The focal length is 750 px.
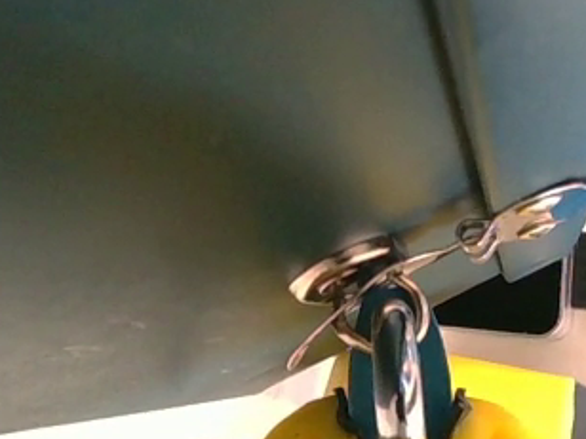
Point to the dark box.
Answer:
(132, 4)

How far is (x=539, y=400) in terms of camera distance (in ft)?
0.428

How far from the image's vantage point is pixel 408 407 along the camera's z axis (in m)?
0.078

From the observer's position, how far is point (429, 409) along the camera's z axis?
0.272ft

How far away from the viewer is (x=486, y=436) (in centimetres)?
8.1

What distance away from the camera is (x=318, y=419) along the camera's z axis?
3.50 inches

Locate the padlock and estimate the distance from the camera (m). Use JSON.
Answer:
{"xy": [398, 363], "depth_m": 0.079}

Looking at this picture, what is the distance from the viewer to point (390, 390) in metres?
0.079

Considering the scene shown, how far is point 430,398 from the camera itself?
0.278 ft

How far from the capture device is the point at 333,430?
0.086 m
